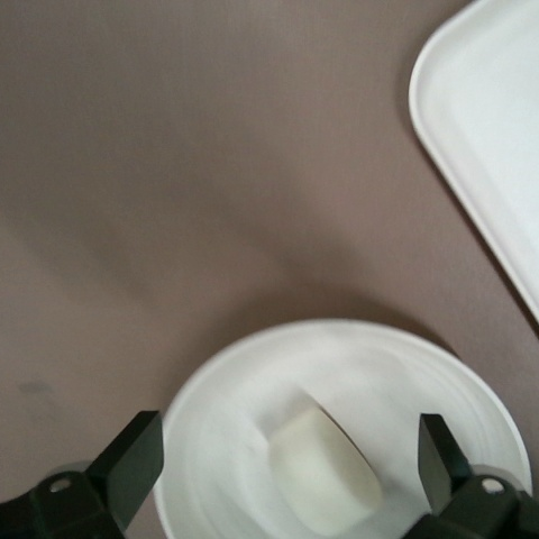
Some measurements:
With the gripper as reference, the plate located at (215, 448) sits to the left.
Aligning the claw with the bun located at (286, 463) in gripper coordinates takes 0.3 inches to the left and 2.1 inches down.
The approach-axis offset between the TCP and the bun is 3.1 inches.
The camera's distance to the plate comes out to 9.8 inches.
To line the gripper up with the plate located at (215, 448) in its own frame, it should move 1.9 inches to the left and 1.8 inches down.
